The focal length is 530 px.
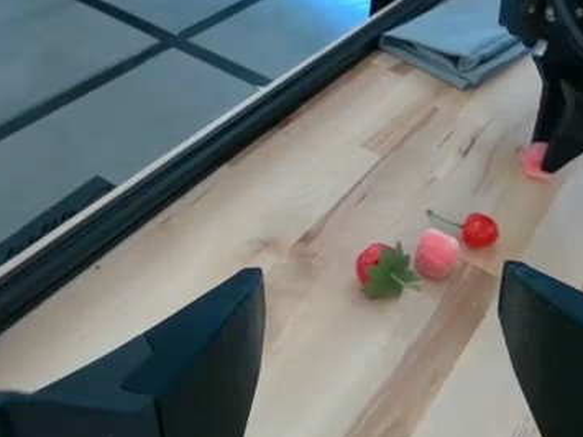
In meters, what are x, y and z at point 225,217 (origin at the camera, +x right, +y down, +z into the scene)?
(-0.047, -0.001, 0.390)

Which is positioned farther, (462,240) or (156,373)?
(462,240)

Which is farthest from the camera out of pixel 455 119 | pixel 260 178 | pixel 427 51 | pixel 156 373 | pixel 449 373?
pixel 427 51

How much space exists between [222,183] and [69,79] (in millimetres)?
1869

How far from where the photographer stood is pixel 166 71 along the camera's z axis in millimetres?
2068

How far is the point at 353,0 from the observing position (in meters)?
2.48

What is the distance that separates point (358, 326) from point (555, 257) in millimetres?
152

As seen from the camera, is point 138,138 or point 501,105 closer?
point 501,105

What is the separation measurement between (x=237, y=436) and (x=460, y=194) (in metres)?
0.35

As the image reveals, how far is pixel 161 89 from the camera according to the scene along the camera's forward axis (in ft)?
6.49

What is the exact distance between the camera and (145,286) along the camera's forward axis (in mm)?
351

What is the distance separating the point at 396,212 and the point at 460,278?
2.76 inches

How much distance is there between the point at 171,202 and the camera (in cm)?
39.9

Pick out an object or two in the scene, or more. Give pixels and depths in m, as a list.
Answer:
- black rail [294, 78]: 0.482 m
- cherry [477, 230]: 0.355 m
- folded grey cloth [465, 45]: 0.509 m
- strawberry [378, 268]: 0.323 m

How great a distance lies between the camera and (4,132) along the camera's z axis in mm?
1828

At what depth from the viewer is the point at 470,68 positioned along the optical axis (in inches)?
19.38

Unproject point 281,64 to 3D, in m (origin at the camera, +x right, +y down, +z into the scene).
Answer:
(-0.036, -0.605, 2.081)

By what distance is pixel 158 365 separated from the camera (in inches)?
2.67
